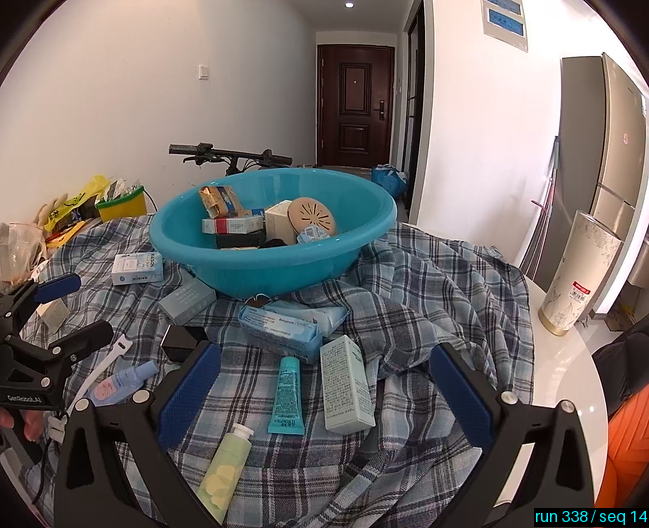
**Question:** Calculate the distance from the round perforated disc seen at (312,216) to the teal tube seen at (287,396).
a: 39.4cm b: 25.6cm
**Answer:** b

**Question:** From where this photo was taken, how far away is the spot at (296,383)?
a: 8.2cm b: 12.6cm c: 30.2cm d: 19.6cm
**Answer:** d

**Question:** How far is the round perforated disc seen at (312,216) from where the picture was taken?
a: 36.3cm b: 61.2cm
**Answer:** a

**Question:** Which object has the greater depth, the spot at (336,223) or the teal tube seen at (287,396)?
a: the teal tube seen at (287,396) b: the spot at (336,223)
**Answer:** b

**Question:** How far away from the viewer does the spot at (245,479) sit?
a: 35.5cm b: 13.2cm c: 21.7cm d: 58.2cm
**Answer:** b

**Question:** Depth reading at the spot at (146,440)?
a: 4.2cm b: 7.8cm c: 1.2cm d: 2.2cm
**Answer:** a

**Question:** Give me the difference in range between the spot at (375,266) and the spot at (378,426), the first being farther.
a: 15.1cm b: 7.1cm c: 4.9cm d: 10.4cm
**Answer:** a

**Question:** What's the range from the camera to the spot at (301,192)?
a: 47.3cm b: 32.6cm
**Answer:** a

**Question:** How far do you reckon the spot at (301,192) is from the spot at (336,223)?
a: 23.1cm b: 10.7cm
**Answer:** b

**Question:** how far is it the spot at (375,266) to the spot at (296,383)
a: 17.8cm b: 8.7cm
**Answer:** a

